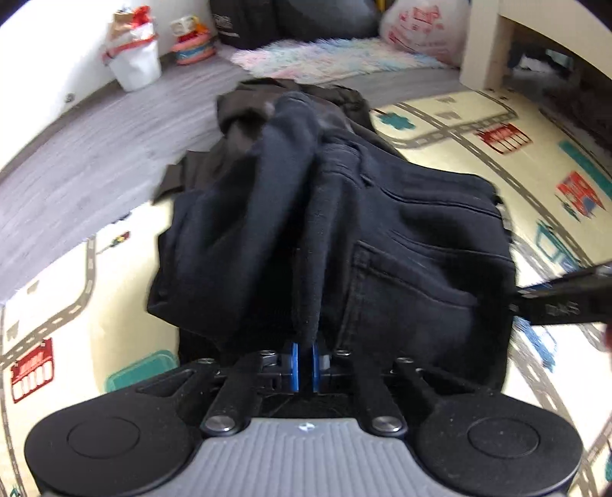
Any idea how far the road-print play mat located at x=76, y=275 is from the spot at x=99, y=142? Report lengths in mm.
About 512 mm, straight-line.

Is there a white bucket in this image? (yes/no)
Yes

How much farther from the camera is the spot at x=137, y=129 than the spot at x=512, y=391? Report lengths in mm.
Close to 389 mm.

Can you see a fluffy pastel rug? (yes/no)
Yes

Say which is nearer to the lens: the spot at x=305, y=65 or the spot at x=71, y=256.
The spot at x=71, y=256 is closest.

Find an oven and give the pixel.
I can't see the oven here.

